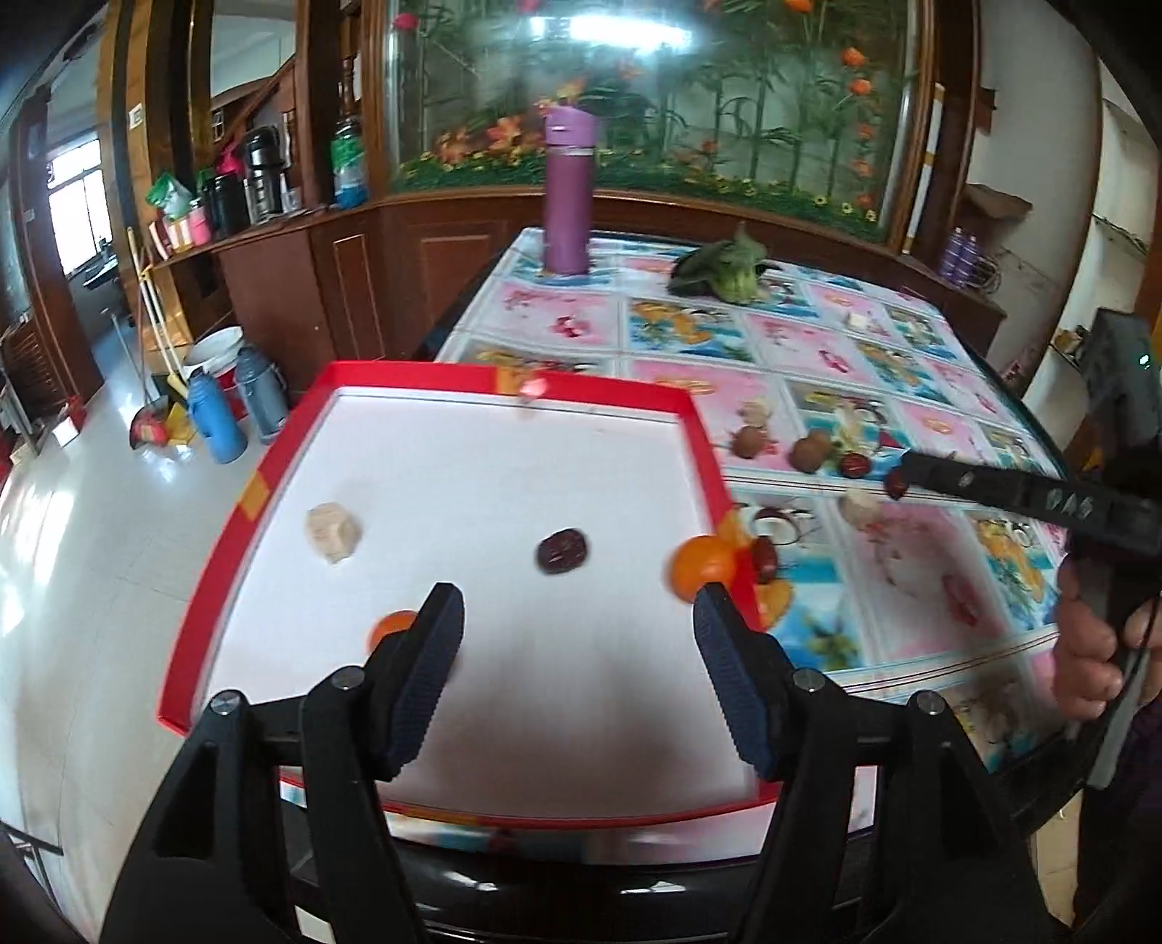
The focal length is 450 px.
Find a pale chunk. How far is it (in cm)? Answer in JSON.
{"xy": [332, 532], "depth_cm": 19.6}
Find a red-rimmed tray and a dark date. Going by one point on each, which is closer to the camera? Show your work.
Red-rimmed tray: pixel (218, 560), depth ≈ 16.9 cm
Dark date: pixel (561, 550), depth ≈ 21.9 cm
Compare the depths: 16.9 < 21.9
Closer: red-rimmed tray
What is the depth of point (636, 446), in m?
0.30
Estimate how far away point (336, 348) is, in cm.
136.0
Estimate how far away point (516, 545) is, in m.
0.23
